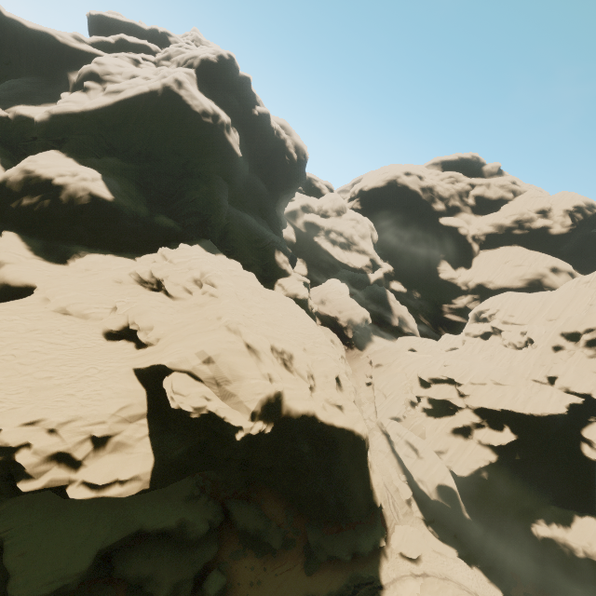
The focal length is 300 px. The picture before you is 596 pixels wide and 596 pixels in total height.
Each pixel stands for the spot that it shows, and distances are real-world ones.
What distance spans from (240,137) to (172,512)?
2161 inches

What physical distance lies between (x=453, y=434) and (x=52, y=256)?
51.5 meters

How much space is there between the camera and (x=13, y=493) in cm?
1202

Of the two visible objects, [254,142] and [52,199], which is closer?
[52,199]

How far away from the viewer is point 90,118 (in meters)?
37.1

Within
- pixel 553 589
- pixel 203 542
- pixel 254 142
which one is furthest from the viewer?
pixel 254 142

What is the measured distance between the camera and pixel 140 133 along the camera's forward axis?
40.2m

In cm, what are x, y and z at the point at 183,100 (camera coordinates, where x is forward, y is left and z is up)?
(4172, 1597, 2770)

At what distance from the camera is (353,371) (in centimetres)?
5819

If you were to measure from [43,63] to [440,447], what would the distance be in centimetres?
7686

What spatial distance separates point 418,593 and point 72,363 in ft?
115

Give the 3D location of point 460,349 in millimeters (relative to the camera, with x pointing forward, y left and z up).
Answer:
(62938, -34321, -10916)

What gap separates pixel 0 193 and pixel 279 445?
3568 centimetres

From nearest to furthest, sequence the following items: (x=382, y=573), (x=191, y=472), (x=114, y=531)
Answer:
(x=191, y=472)
(x=114, y=531)
(x=382, y=573)

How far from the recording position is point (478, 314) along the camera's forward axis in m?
65.7

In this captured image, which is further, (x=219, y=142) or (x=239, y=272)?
(x=219, y=142)

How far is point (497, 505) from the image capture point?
3534 centimetres

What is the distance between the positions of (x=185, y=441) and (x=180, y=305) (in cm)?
1176

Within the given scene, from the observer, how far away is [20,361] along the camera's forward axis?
52.2ft

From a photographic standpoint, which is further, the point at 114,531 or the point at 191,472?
the point at 114,531

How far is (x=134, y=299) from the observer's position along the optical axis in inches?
955

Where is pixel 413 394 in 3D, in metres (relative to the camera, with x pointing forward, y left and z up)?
(49.31, -19.19, -15.95)

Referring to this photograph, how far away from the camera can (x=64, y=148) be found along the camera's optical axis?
3459 centimetres
